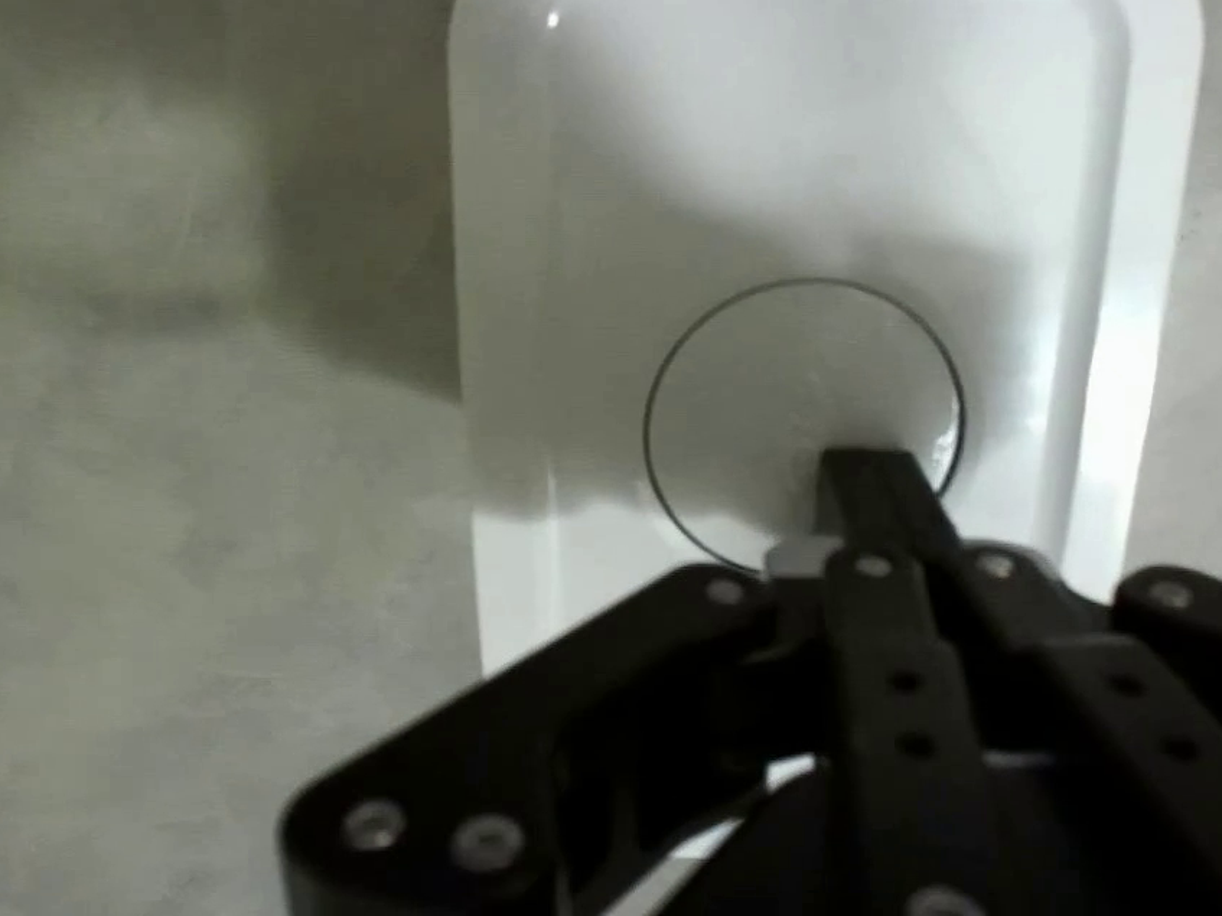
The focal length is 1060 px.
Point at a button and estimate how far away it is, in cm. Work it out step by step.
Pixel: (768, 398)
Edge pixels: (646, 475), (940, 341)
Span in pixels = sqrt((940 - 646)^2 + (475 - 341)^2) = 323 px
True span ≈ 5.4 cm
Depth = focal length * true span / span in pixels = 1060 * 5.4 / 323 = 17.7 cm
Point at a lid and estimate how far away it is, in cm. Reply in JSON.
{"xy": [797, 181], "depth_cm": 16.7}
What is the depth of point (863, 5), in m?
0.156
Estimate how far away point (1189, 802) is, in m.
0.081
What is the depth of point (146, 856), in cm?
38.8
